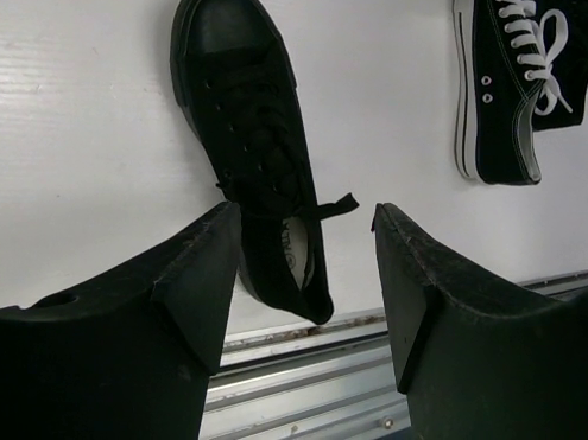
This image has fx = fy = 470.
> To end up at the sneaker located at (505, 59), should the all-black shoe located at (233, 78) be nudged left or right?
right
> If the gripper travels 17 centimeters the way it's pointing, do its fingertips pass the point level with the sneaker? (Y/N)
N
